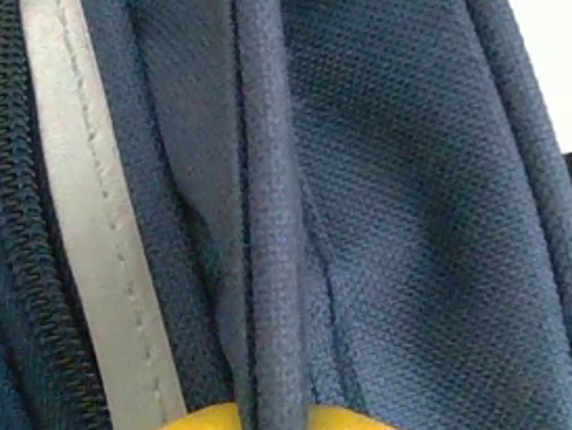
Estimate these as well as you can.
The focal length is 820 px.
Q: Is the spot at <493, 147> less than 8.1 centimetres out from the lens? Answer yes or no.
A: No.
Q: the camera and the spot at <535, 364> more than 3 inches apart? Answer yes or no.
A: Yes.
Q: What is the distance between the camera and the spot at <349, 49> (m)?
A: 0.117
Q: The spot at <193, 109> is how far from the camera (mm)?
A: 106
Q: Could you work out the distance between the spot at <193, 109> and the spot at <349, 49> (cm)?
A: 2.6
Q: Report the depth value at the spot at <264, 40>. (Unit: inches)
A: 3.7
